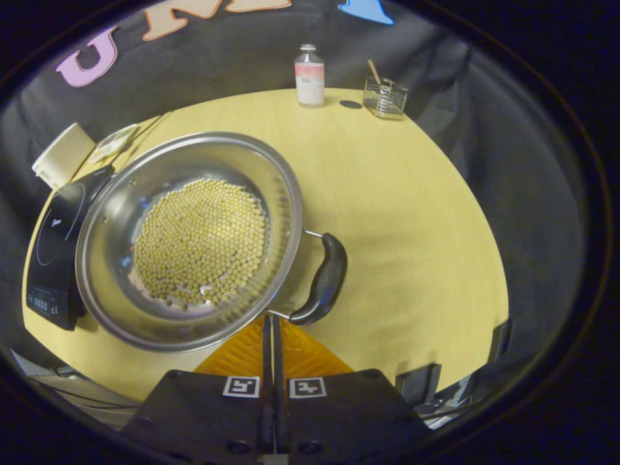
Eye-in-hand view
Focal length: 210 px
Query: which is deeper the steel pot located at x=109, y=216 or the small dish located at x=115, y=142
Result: small dish
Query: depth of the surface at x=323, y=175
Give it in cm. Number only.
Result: 28.8
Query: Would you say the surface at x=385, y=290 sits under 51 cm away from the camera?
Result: Yes.
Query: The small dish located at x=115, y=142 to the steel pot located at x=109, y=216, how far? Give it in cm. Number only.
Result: 41.2
